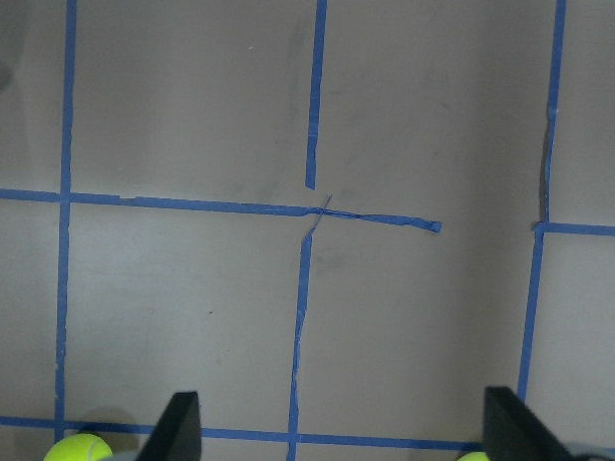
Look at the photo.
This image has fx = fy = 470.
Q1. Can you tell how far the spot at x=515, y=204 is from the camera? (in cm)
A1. The spot at x=515, y=204 sits about 47.3 cm away.

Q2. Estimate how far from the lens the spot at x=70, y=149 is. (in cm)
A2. 45.8 cm.

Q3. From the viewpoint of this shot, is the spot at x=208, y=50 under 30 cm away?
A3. No.

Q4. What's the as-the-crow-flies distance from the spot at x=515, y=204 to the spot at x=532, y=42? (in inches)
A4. Estimated: 6.4 in.

